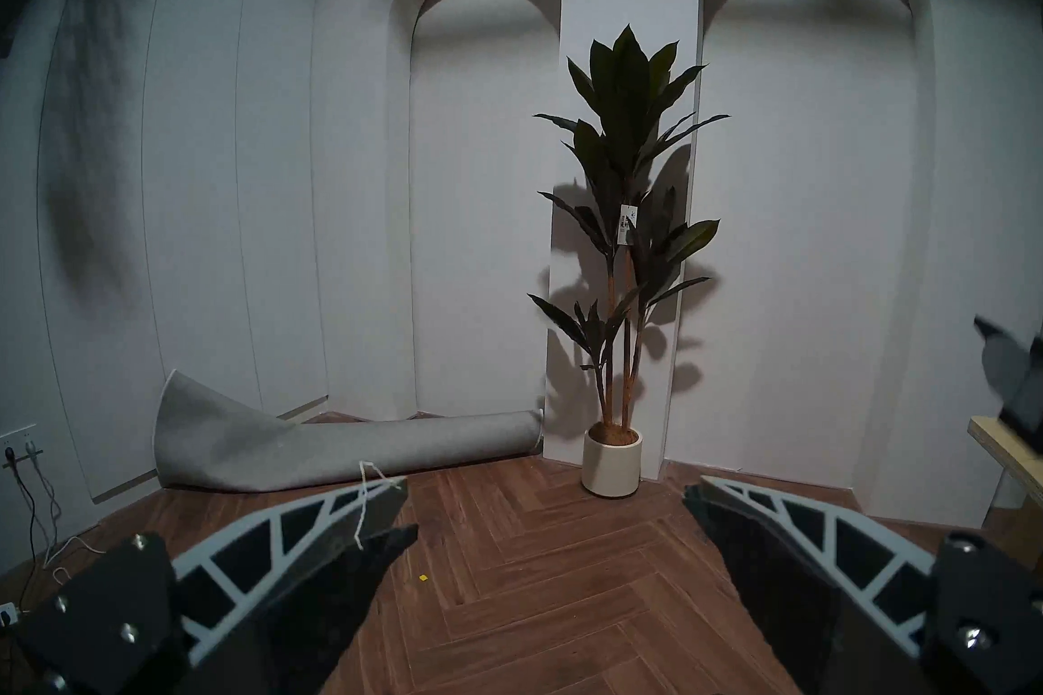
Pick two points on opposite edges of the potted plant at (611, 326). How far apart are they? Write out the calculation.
Real size ≈ 144.8 cm
Opposite edges: (595, 493), (639, 46)
Size in the image = √((639 - 595)² + (493 - 46)²) = 449 px
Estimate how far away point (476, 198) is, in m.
1.919
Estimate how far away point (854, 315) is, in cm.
154.2
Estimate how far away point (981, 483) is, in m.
1.333
